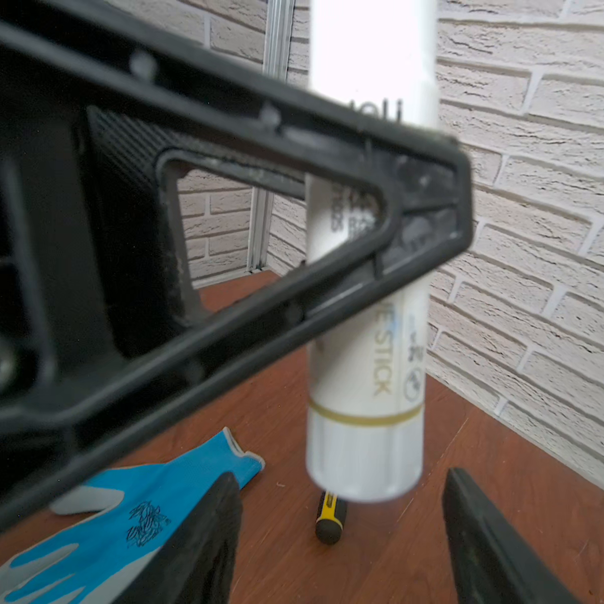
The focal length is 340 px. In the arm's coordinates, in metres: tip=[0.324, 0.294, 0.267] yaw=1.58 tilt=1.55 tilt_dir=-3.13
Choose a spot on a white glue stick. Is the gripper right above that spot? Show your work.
White glue stick: at (367, 418)
Spot straight below the gripper: (337, 488)
Error right in the picture ≈ -0.001 m
Error up in the picture ≈ -0.016 m (measured parallel to the ground, though from here the point appears above the landing spot)
Picture right, in the arm's axes = (cos(yaw), sin(yaw)) = (cos(1.58), sin(1.58)) = (-0.009, 1.000)
Picture up, in the arm's axes = (-sin(yaw), cos(yaw)) = (-1.000, -0.009)
Move = error right × picture right + error up × picture up = -0.001 × (-0.009, 1.000) + (-0.016) × (-1.000, -0.009) = (0.016, -0.001) m
New position = tip + move = (0.324, 0.294) + (0.016, -0.001) = (0.340, 0.293) m
Distance to move = √(0.016² + (-0.001)²) = 0.016 m
Lined up (within 0.02 m)? 0.016 < 0.02, so yes
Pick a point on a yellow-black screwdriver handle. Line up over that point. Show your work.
Yellow-black screwdriver handle: at (329, 517)
Spot straight below the gripper: (337, 488)
Error right in the picture ≈ 0.035 m (measured parallel to the ground, though from here the point appears left of the landing spot)
Error up in the picture ≈ 0.134 m (measured parallel to the ground, though from here the point appears below the landing spot)
Picture right, in the arm's axes = (cos(yaw), sin(yaw)) = (cos(1.58), sin(1.58)) = (-0.009, 1.000)
Picture up, in the arm's axes = (-sin(yaw), cos(yaw)) = (-1.000, -0.009)
Move = error right × picture right + error up × picture up = 0.035 × (-0.009, 1.000) + 0.134 × (-1.000, -0.009) = (-0.134, 0.034) m
New position = tip + move = (0.324, 0.294) + (-0.134, 0.034) = (0.190, 0.328) m
Distance to move = √((-0.134)² + 0.034²) = 0.138 m
Lined up before moving (within 0.02 m)? 0.138 ≥ 0.02, so no
